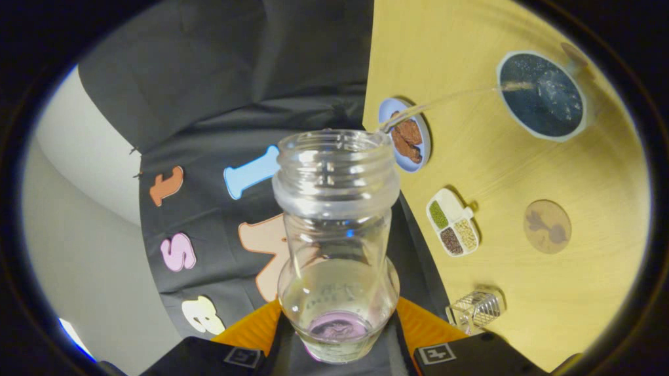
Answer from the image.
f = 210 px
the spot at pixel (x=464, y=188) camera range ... 33.8 cm
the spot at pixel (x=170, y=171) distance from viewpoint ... 99.2 cm
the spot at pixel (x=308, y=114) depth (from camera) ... 93.4 cm
